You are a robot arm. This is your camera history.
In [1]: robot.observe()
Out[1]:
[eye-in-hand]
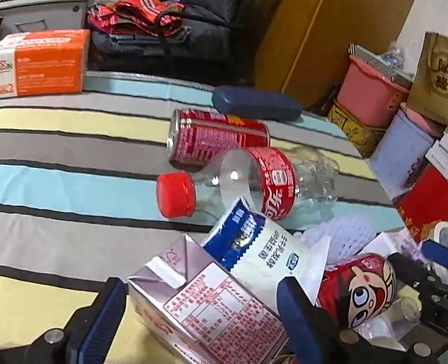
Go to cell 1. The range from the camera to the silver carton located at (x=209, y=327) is 97 millimetres.
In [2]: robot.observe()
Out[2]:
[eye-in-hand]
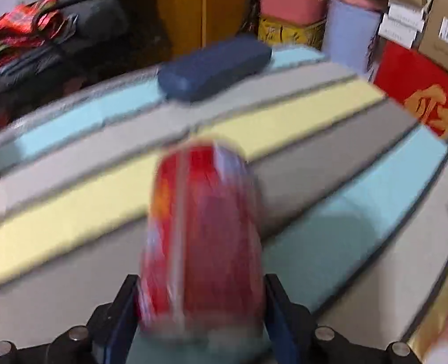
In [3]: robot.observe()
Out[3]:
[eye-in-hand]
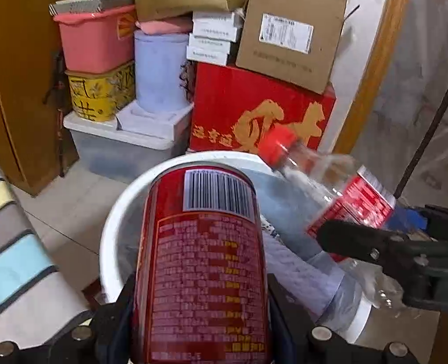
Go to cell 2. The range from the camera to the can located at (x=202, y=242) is 105 millimetres.
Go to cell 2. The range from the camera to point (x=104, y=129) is 209 millimetres.
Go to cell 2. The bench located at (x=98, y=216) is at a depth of 153 millimetres.
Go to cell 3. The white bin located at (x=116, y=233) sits 203 millimetres from the camera.
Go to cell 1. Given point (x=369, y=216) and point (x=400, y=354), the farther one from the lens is point (x=369, y=216).
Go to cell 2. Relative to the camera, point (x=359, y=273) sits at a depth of 142 millimetres.
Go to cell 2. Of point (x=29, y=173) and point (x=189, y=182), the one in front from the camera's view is point (x=189, y=182).
